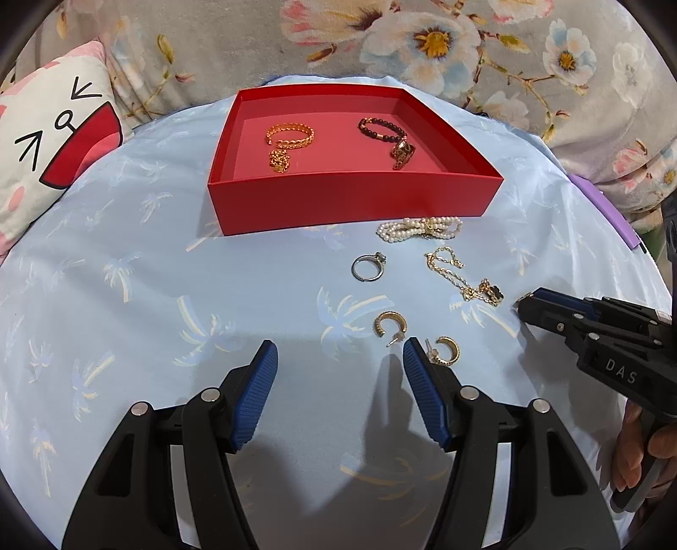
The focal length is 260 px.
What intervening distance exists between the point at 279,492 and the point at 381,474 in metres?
0.046

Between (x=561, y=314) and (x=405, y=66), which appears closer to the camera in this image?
(x=561, y=314)

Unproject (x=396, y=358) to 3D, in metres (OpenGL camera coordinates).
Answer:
(0.031, -0.045, -0.131)

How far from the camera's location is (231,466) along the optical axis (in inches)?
3.39

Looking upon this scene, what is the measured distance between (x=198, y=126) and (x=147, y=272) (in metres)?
0.288

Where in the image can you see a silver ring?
[367,268]

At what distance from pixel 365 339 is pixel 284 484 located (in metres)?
0.086

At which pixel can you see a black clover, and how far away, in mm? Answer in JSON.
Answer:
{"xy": [496, 292], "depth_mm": 165}

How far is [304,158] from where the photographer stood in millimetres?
252

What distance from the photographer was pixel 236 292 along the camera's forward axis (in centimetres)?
15.0

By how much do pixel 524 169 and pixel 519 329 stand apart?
0.305 meters

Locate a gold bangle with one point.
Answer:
[290, 136]

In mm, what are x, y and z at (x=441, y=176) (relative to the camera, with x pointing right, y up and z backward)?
(78, 75, -176)

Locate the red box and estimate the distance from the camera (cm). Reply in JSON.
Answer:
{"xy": [356, 199], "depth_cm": 18.2}

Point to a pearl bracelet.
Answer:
[419, 229]

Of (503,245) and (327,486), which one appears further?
(503,245)

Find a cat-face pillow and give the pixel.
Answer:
(54, 139)

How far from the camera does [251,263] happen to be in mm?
166

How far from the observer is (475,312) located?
0.504 feet

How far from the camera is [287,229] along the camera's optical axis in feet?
0.626

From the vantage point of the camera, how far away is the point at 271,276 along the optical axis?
16.1 centimetres

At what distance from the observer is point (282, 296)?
0.152m

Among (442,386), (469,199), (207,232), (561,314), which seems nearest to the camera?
(442,386)
